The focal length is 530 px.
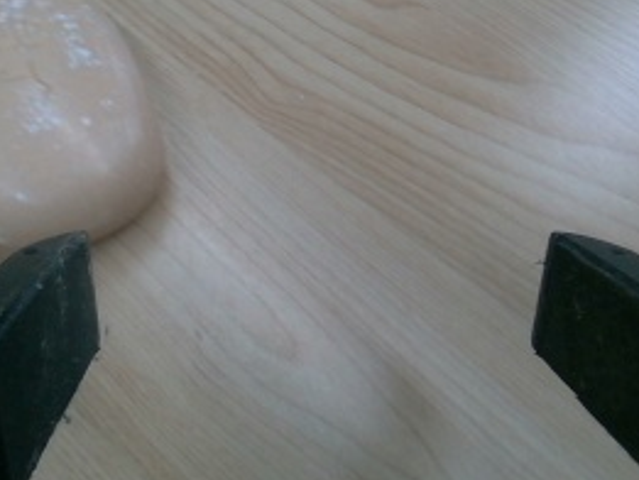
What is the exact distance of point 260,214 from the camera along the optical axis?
149mm

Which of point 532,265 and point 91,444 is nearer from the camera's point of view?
point 91,444

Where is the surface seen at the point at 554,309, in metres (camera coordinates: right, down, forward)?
(0.040, 0.012, 0.094)

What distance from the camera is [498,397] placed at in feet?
0.447

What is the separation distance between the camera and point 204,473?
117 millimetres

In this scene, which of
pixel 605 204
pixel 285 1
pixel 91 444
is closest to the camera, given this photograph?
pixel 91 444

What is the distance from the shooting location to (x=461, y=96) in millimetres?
182

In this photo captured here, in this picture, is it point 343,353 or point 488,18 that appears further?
point 488,18

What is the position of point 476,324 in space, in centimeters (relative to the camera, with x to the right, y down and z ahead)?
(4.1, 2.2, 14.5)

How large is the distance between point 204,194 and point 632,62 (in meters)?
0.164

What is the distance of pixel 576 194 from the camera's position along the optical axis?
0.170 m

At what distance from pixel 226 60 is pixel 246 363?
0.331ft

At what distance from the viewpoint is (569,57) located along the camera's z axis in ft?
0.651

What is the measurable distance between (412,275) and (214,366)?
0.192 feet

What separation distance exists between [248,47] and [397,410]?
4.87 inches

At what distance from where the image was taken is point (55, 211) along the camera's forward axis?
0.119 meters

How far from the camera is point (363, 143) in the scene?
0.546 ft

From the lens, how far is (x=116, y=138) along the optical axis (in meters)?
0.127

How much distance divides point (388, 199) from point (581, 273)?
0.247 feet

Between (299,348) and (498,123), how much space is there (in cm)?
10.1

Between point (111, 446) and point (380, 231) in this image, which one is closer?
point (111, 446)

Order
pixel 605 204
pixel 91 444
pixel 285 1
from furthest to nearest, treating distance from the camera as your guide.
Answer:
pixel 285 1 > pixel 605 204 > pixel 91 444

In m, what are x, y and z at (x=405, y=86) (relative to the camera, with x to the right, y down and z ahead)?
(0.028, -0.051, 0.180)
